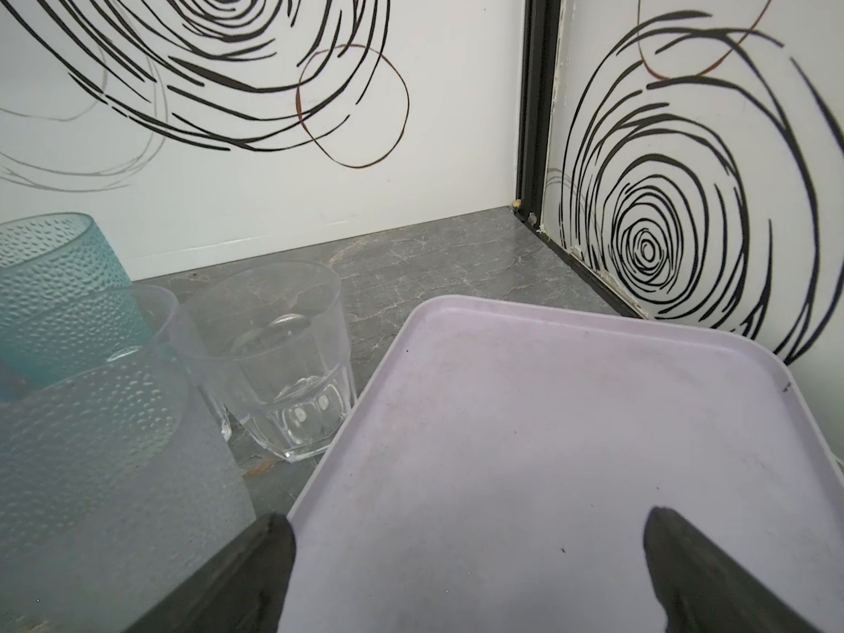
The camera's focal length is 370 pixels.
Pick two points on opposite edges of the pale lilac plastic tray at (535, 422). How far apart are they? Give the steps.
Physical size ≈ 28.4 cm
Opposite edges: (315, 472), (839, 472)
Size in pixels = 839 - 315 = 524 px
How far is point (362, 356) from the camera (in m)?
0.294
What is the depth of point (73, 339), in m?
0.213
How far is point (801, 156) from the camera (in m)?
0.223
